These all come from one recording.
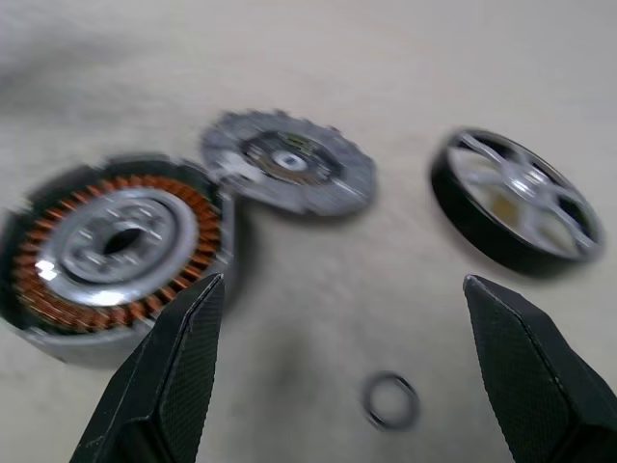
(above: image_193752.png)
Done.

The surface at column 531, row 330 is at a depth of 7 cm.
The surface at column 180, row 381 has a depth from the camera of 7 cm.
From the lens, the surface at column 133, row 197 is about 16 cm away.
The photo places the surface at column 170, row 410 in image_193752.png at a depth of 6 cm.
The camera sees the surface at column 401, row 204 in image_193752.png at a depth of 20 cm.
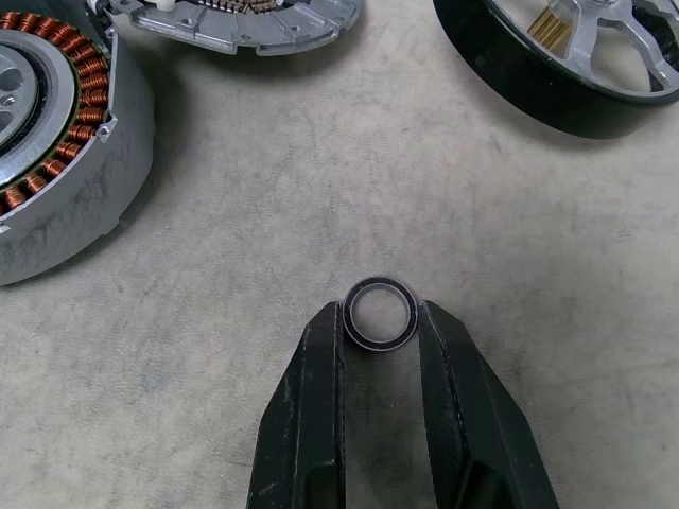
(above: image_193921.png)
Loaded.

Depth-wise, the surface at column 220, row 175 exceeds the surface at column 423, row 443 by 2 cm.
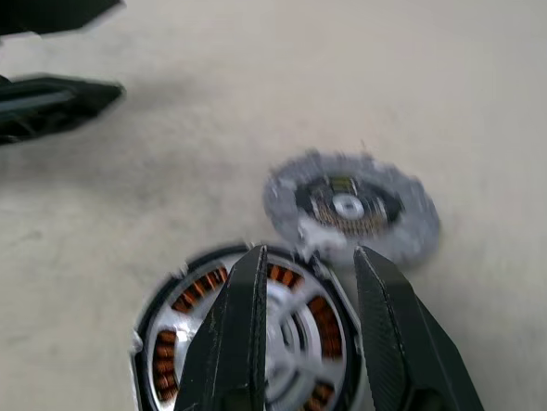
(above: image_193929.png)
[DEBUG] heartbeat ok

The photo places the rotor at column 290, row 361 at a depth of 13 cm.
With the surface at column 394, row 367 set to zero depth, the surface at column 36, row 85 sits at 8 cm.
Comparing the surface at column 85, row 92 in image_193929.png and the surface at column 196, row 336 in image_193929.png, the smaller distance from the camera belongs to the surface at column 196, row 336 in image_193929.png.
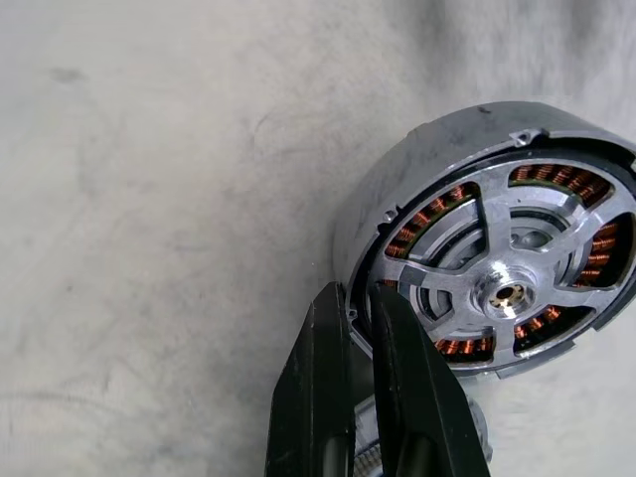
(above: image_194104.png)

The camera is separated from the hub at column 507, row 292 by 10 cm.
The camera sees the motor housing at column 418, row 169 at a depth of 8 cm.
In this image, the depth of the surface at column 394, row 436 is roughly 6 cm.
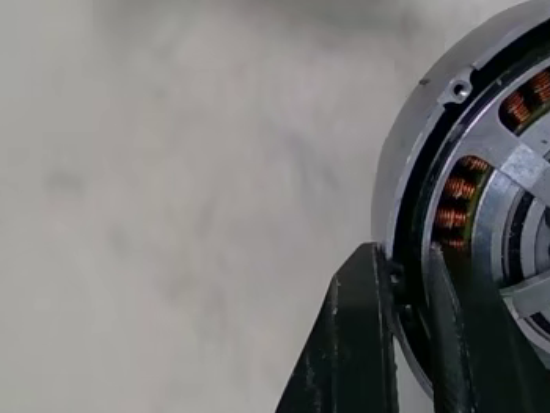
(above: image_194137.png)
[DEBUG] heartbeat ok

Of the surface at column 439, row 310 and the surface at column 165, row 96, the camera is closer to the surface at column 439, row 310.
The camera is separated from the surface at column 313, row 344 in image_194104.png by 7 cm.
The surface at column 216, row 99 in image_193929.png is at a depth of 27 cm.
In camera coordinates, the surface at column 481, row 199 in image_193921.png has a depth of 13 cm.
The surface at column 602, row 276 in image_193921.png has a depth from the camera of 12 cm.
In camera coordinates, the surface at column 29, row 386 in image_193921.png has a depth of 10 cm.
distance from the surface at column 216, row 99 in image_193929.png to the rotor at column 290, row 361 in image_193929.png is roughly 20 cm
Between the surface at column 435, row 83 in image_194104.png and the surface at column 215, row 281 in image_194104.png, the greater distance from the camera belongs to the surface at column 435, row 83 in image_194104.png.
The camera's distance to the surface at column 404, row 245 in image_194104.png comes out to 9 cm.
